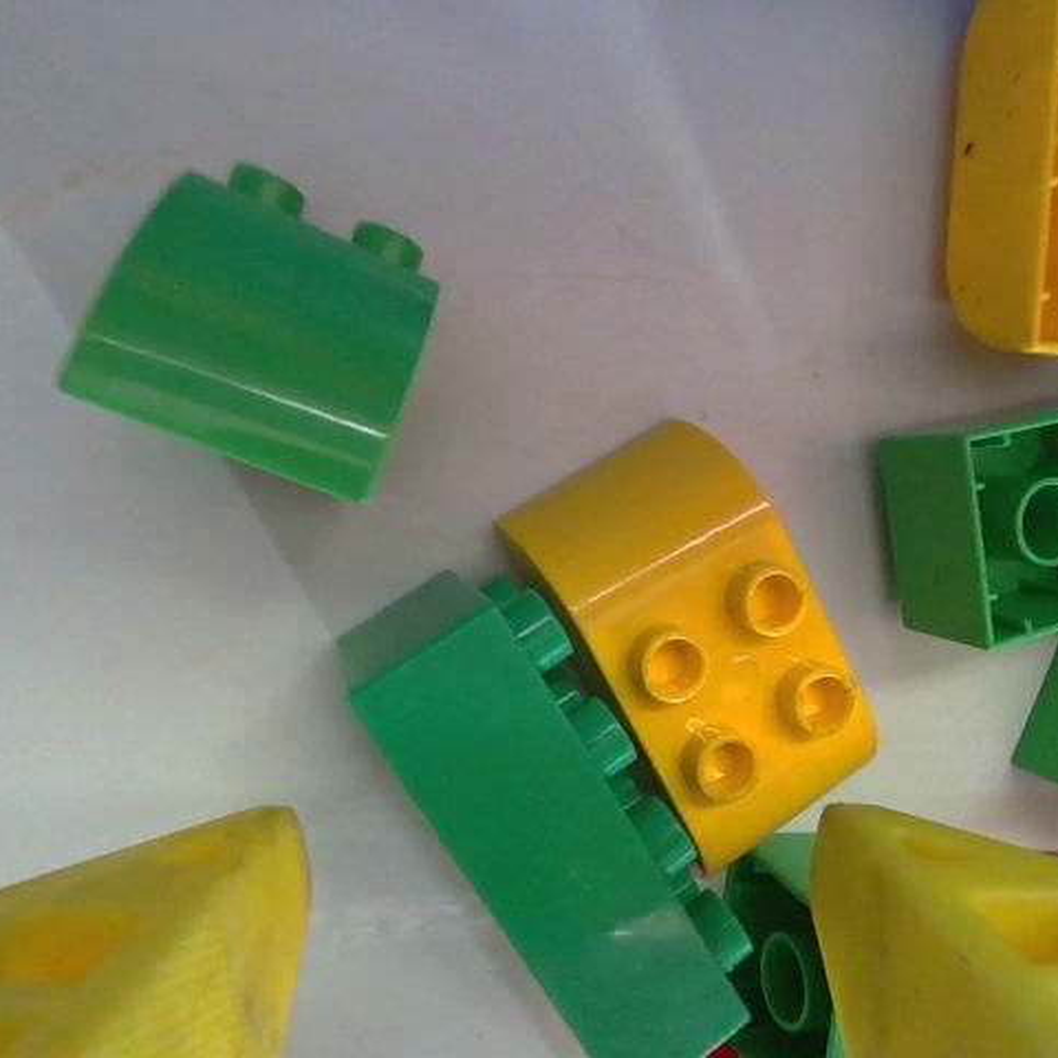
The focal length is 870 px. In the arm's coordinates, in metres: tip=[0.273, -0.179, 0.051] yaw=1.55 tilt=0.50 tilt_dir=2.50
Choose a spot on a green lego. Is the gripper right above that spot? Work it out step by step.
Green lego: pixel (247, 331)
Where the gripper would land: (544, 830)
Gap right in the picture ~ -0.030 m
Gap up in the picture ~ 0.055 m
Picture right, in the arm's axes = (cos(yaw), sin(yaw)) = (cos(1.55), sin(1.55)) = (0.021, 1.000)
Picture up, in the arm's axes = (-sin(yaw), cos(yaw)) = (-1.000, 0.021)
Move = gap right * picture right + gap up * picture up = -0.030 * (0.021, 1.000) + 0.055 * (-1.000, 0.021) = (-0.056, -0.029) m
New position = tip + move = (0.273, -0.179) + (-0.056, -0.029) = (0.217, -0.208) m
Distance to move = sqrt((-0.056)**2 + (-0.029)**2) = 0.063 m
Lined up (within 0.02 m)? 0.063 >= 0.02, so no
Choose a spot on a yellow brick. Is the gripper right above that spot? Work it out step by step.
Yellow brick: pixel (668, 563)
Where the gripper would land: (544, 830)
Gap right in the picture ~ 0.020 m
Gap up in the picture ~ 0.029 m
Picture right, in the arm's axes = (cos(yaw), sin(yaw)) = (cos(1.55), sin(1.55)) = (0.021, 1.000)
Picture up, in the arm's axes = (-sin(yaw), cos(yaw)) = (-1.000, 0.021)
Move = gap right * picture right + gap up * picture up = 0.020 * (0.021, 1.000) + 0.029 * (-1.000, 0.021) = (-0.029, 0.021) m
New position = tip + move = (0.273, -0.179) + (-0.029, 0.021) = (0.244, -0.158) m
Distance to move = sqrt((-0.029)**2 + 0.021**2) = 0.036 m
Lined up (within 0.02 m)? 0.036 >= 0.02, so no
